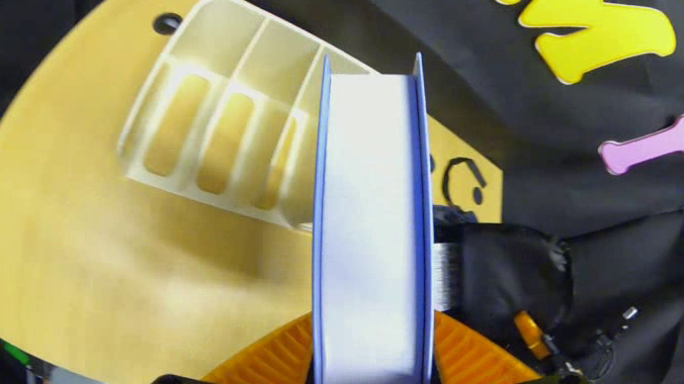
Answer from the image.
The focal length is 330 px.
(1) From the camera's point of view, is the book at <371, 255> or pixel <412, 63> farther away?
Solution: pixel <412, 63>
(2) Compare pixel <256, 367> with pixel <399, 10>: which one is closer to the camera?
Solution: pixel <256, 367>
(3) Pixel <522, 16> closer than 8 inches to the lens? Write 1 for yes and 0 for no.
Solution: 0
(4) Give the 3D distance separating pixel <399, 10> and pixel <256, 367>. Measure in inches. Leave out the unit.
Solution: 22
(5) Please compare pixel <567, 128> and pixel <210, 260> and say which is nearer to the camera.
Solution: pixel <210, 260>
